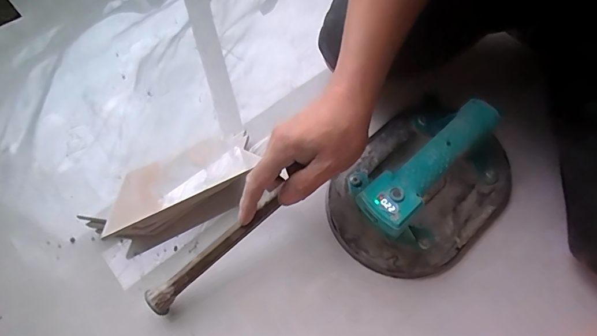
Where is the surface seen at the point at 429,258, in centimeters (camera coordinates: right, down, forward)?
(13.8, 9.6, 40.5)

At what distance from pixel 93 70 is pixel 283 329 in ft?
2.584

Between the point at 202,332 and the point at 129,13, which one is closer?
the point at 202,332

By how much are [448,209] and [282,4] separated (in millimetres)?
1383

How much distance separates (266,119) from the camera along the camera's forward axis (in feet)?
6.887

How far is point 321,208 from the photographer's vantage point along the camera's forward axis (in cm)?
42.8

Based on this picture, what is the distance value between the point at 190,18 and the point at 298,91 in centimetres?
101.0

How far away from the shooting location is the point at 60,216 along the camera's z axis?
2.991 feet

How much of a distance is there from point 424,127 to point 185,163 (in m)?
0.293

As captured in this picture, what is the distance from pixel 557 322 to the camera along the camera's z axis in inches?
15.07

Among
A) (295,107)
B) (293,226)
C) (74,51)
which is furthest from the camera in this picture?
(295,107)

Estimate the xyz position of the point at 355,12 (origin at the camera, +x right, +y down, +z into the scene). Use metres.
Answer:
(0.055, -0.149, 0.368)

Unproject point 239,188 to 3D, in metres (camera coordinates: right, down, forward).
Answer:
(-0.069, 0.024, 0.444)

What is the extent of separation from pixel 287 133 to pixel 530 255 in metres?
0.304

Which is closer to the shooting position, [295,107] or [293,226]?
[293,226]

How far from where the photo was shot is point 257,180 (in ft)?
1.142

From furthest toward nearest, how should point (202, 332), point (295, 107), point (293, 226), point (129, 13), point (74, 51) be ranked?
point (295, 107) > point (129, 13) > point (74, 51) > point (293, 226) > point (202, 332)

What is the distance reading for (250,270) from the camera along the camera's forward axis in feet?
1.322

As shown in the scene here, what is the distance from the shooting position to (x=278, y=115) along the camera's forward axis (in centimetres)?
214.1

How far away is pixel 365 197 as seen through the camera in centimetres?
36.0

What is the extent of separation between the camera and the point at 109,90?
3.124 feet

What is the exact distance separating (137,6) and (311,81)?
4.294 feet
